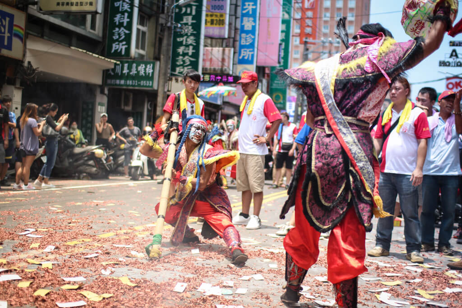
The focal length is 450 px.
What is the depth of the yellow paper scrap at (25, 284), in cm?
311.7
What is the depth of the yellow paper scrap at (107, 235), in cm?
506.6
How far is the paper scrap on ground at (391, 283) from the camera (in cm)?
405.5
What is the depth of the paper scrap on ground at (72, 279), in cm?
333.2
